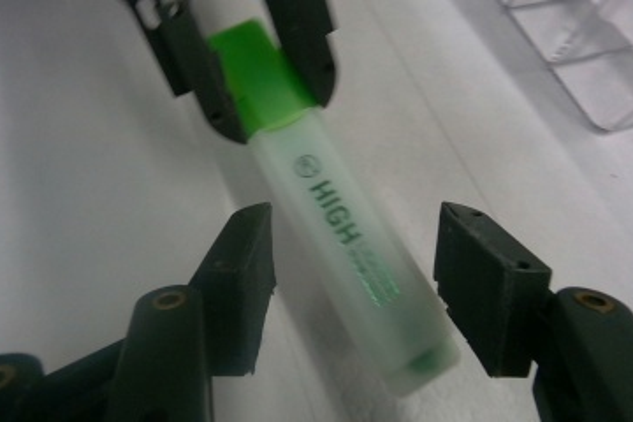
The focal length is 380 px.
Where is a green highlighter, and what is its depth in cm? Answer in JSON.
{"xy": [387, 305], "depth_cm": 10.3}
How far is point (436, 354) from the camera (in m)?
0.093
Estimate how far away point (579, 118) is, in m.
0.180
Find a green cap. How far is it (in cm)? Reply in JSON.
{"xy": [268, 90], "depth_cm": 11.7}
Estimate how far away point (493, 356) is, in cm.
7.4
